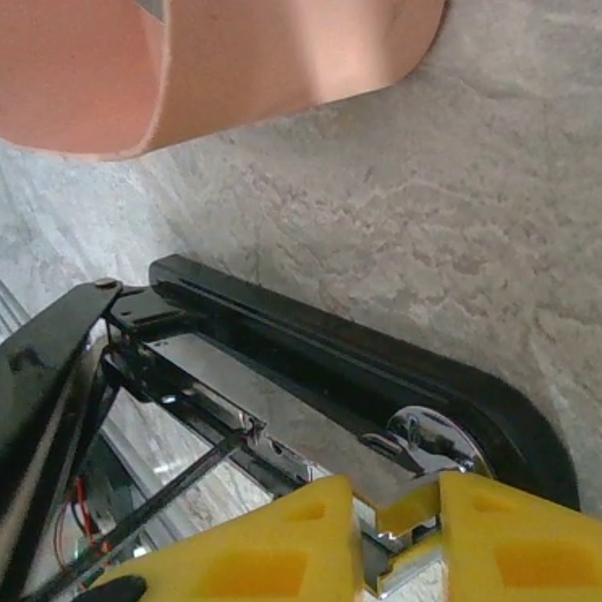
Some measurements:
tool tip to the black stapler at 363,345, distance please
34mm
